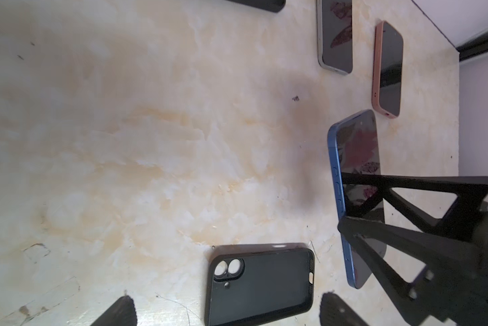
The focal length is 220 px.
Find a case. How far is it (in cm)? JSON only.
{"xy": [259, 286], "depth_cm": 25.7}
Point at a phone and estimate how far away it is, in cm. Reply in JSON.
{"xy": [356, 157], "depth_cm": 19.4}
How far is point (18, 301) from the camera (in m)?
0.158
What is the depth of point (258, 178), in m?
0.261
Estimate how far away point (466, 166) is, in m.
0.594
